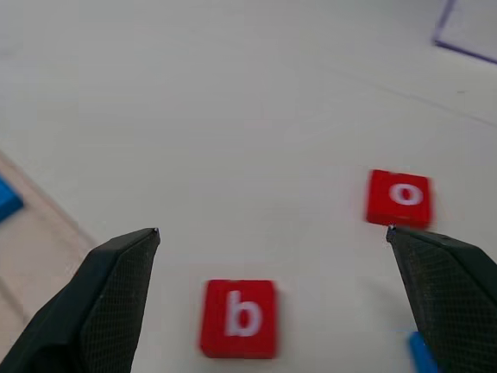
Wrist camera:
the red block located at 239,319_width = 0.030m
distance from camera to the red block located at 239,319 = 0.138m
